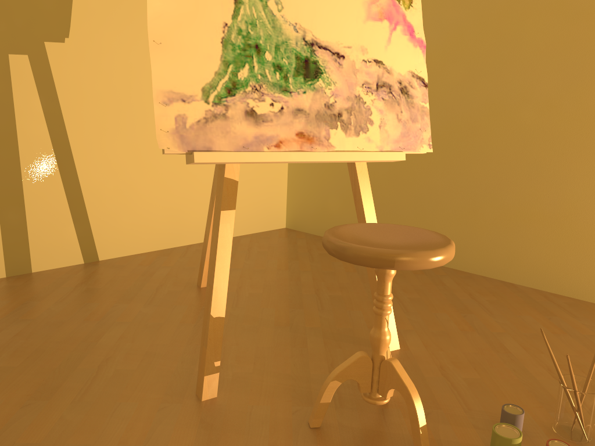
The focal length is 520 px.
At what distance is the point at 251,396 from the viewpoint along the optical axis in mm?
1585

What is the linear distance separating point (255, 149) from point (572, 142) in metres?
1.80

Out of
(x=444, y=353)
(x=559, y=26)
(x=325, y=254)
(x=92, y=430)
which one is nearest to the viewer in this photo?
(x=92, y=430)

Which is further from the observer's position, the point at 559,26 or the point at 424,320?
the point at 559,26

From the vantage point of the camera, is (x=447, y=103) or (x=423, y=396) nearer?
(x=423, y=396)

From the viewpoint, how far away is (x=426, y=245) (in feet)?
4.33

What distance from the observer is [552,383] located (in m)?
1.74

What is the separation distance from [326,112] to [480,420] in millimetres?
1059

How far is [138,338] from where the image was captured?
6.43ft

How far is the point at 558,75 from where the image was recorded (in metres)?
2.56

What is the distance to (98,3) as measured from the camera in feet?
8.85

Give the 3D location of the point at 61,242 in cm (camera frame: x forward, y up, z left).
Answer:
(277, -10, 127)

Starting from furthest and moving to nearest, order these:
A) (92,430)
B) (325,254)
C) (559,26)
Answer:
(325,254)
(559,26)
(92,430)

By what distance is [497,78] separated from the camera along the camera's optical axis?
9.07 ft

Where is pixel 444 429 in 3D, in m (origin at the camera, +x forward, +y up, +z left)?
(1.46, -0.58, -0.42)

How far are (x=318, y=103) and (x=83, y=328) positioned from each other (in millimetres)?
1263

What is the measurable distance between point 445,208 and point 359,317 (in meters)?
1.13

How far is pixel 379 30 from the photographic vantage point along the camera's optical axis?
1838mm

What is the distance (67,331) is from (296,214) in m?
2.18

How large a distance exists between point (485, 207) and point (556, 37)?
0.93 metres

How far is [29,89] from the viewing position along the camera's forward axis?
253cm

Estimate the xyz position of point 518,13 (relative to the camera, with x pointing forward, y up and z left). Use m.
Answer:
(2.65, 1.08, -1.14)

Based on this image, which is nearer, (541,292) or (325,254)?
(541,292)
